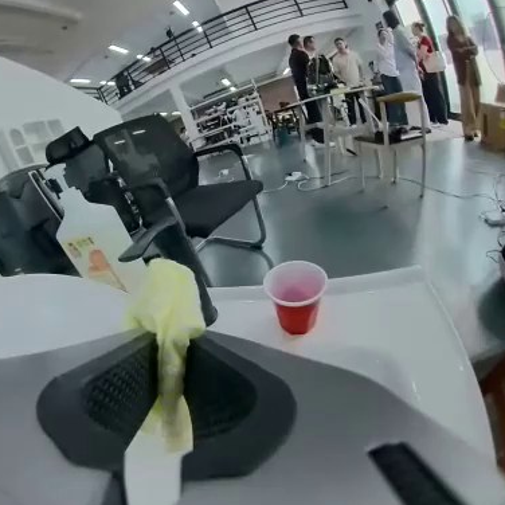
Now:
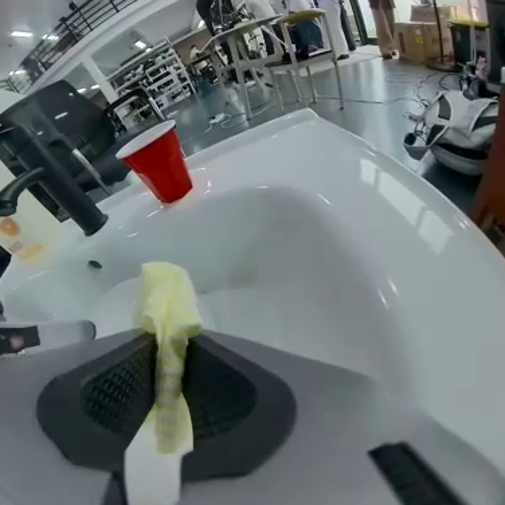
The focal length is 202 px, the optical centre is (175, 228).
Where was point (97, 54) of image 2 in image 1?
[185, 84]
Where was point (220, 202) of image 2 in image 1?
[337, 352]
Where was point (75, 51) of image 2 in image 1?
[166, 77]
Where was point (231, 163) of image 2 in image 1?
[350, 310]
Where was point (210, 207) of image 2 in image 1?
[327, 353]
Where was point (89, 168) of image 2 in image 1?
[177, 217]
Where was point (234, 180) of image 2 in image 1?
[352, 334]
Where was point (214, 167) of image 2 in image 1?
[334, 306]
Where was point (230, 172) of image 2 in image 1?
[349, 322]
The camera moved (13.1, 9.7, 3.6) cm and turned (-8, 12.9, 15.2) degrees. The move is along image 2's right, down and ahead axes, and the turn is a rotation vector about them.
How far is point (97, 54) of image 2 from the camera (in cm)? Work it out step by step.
Match in image 1: (185, 84)
Lens distortion: too large to triangulate
Depth by eye: about 400.2 cm
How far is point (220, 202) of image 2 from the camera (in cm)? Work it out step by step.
Match in image 1: (337, 352)
Lens distortion: too large to triangulate
Depth by eye: about 20.5 cm
